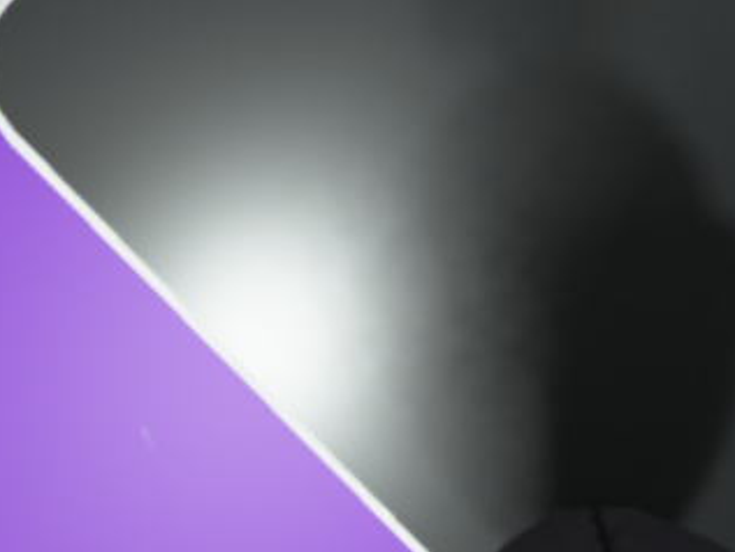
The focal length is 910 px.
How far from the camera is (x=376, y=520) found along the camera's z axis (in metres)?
0.112

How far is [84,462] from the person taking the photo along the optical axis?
0.377ft

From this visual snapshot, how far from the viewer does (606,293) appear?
0.090 metres

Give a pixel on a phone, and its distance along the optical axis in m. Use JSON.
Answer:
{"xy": [627, 186], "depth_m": 0.087}

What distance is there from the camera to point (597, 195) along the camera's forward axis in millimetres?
87
